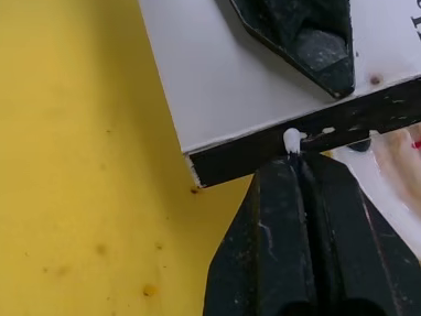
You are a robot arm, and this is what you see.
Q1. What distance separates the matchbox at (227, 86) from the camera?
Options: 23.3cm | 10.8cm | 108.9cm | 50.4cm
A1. 10.8cm

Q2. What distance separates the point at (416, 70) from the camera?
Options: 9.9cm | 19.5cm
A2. 9.9cm

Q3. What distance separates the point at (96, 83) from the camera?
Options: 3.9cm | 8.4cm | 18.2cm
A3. 18.2cm

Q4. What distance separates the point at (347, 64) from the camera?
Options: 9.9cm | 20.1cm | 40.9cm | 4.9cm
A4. 9.9cm

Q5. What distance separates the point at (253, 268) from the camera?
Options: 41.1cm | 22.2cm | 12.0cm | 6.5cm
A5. 6.5cm

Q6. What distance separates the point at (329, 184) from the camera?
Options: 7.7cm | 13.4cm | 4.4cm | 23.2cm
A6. 7.7cm

